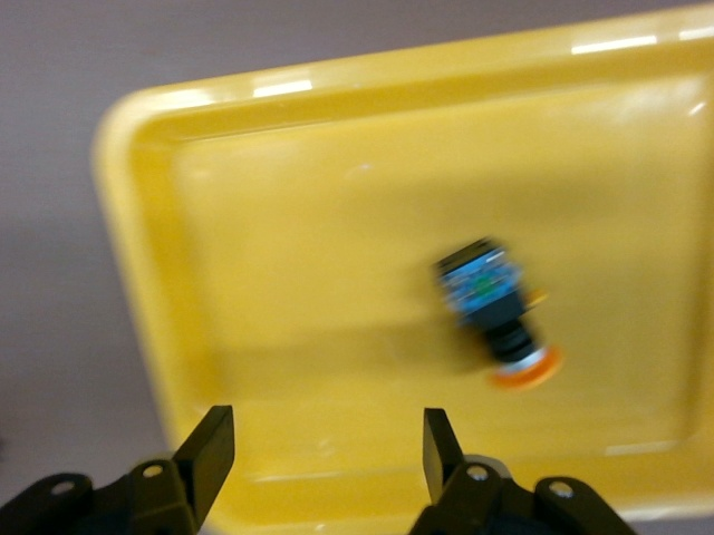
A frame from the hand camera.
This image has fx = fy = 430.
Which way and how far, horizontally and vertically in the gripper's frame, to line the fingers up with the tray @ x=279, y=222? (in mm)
Left: 32 mm, up: 76 mm
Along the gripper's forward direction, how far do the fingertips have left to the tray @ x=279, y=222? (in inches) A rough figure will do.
3 in
